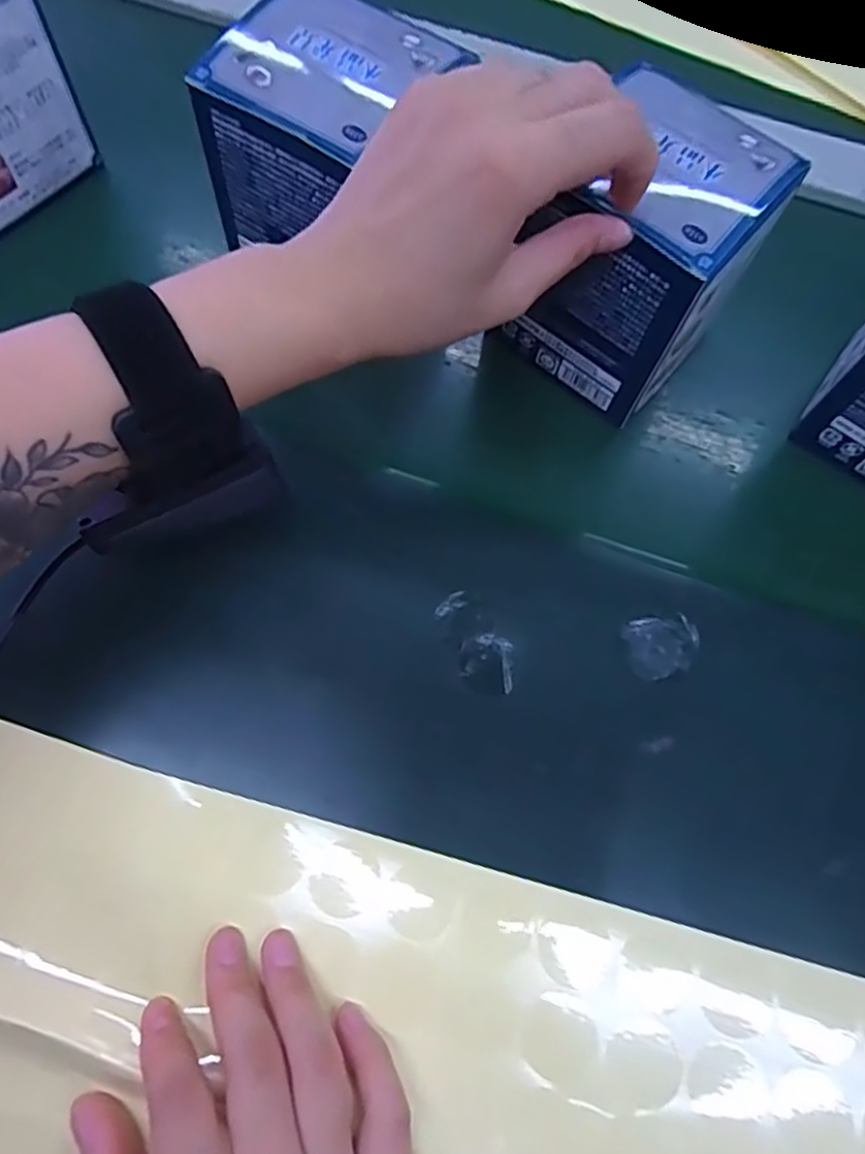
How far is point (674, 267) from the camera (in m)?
0.252
